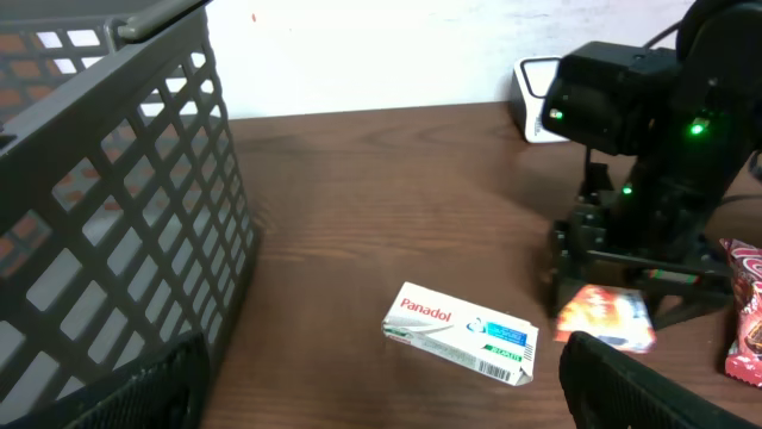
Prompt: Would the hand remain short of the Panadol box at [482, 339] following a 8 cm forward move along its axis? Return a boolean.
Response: True

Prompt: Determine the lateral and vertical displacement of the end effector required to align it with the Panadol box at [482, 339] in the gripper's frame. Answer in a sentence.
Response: You'd move 8.4 cm right and 16.7 cm down.

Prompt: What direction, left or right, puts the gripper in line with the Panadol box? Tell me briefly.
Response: My answer: right.

